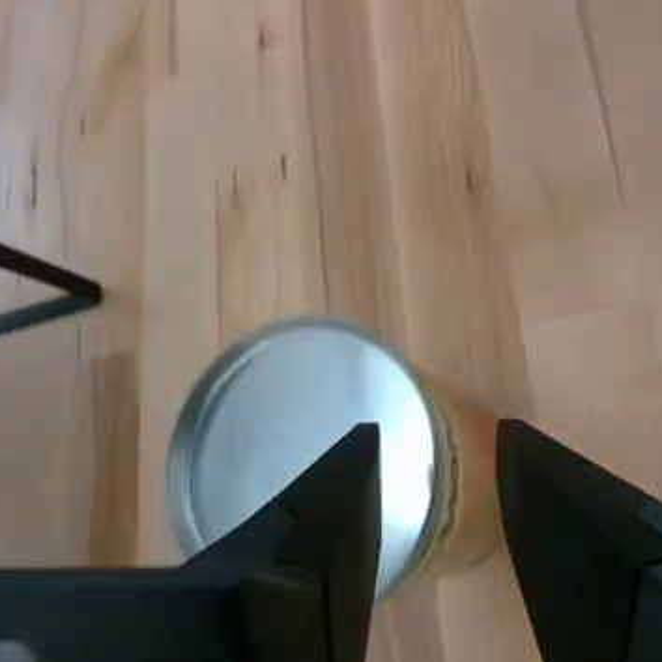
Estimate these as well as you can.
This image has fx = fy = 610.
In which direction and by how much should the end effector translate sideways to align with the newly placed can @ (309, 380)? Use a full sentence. Measured left/right from the fingertips, the newly placed can @ (309, 380) sits 2.6 cm left.
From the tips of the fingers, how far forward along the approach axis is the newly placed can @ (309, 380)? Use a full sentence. The approach-axis offset between the TCP and the newly placed can @ (309, 380) is 3.1 cm.
